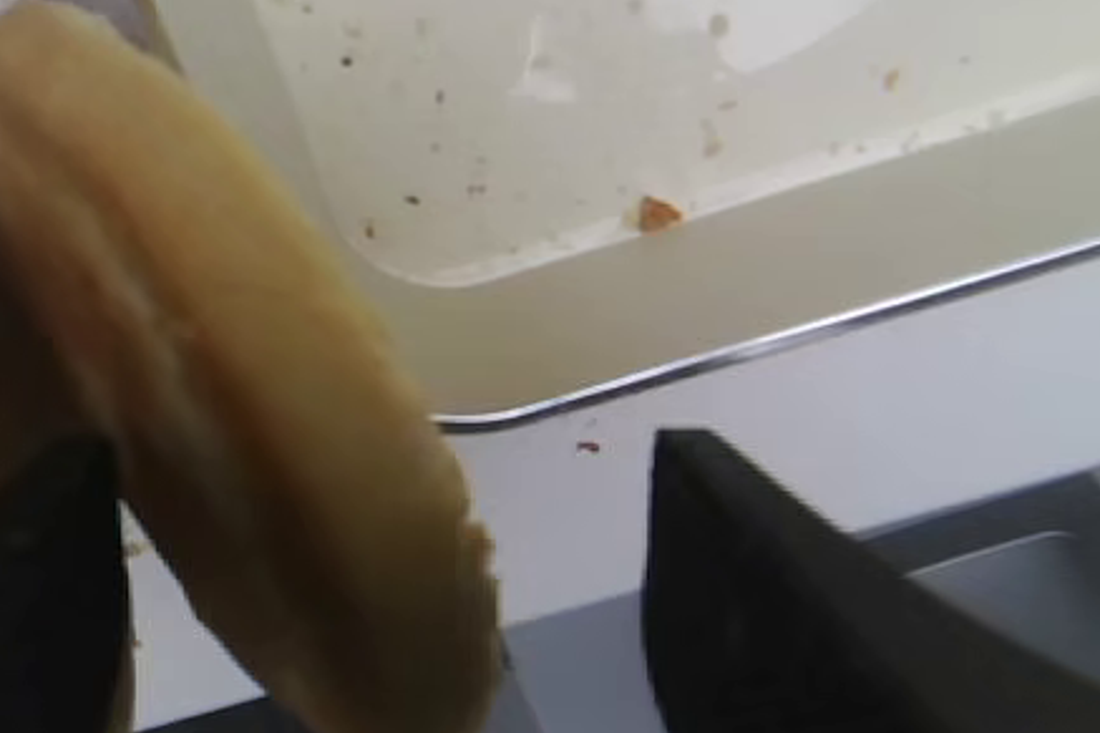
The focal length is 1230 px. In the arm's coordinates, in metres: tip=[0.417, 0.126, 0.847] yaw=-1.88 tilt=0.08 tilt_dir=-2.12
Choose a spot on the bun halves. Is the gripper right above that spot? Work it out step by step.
Bun halves: at (202, 447)
Going straight down, the gripper lands at: (388, 523)
Error right in the image: about -0.017 m
Error up in the image: about 0.017 m
Image right, in the arm's axes = (cos(yaw), sin(yaw)) = (cos(-1.88), sin(-1.88)) = (-0.304, -0.953)
Image up, in the arm's axes = (-sin(yaw), cos(yaw)) = (0.953, -0.304)
Move = error right * image right + error up * image up = -0.017 * (-0.304, -0.953) + 0.017 * (0.953, -0.304) = (0.021, 0.011) m
Target = tip + move = (0.417, 0.126) + (0.021, 0.011) = (0.438, 0.137) m
Distance to move = sqrt(0.021^2 + 0.011^2) = 0.024 m
Lined up (within 0.02 m)? 0.024 >= 0.02, so no
